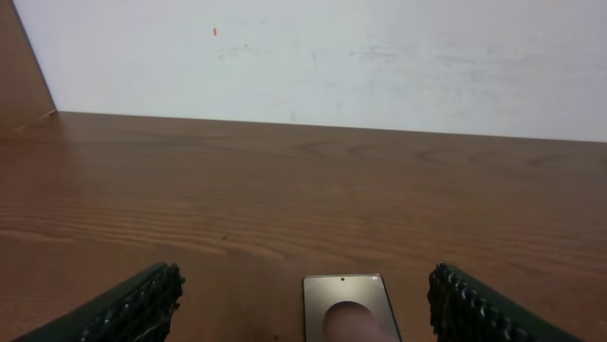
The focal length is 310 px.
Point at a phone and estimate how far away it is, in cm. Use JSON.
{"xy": [348, 316], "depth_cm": 26.1}
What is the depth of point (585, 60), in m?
0.530
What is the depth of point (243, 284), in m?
0.287
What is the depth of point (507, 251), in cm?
33.5
